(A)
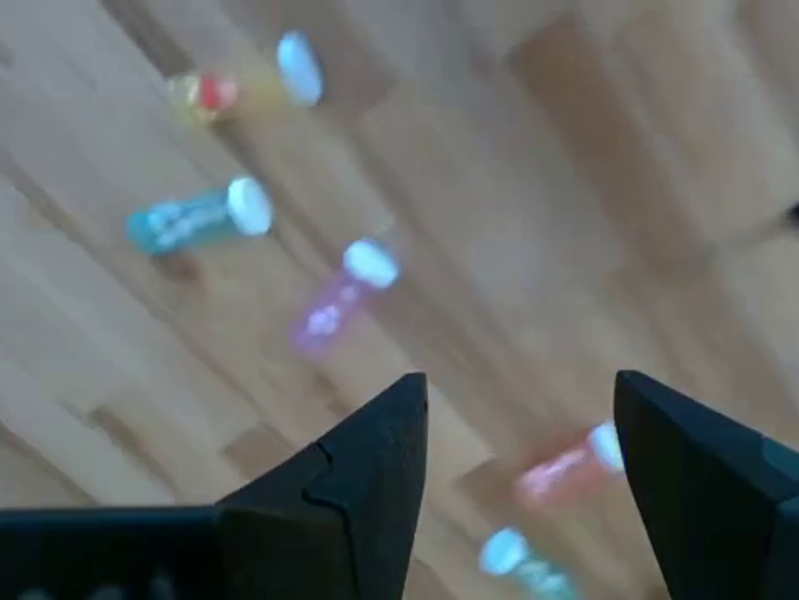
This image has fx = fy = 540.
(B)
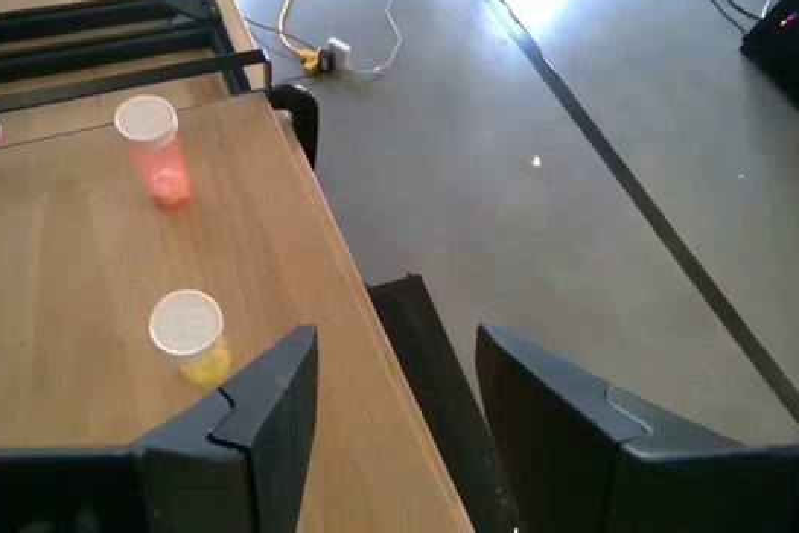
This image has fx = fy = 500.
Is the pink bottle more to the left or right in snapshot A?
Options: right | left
right
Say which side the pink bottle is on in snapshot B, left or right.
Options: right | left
left
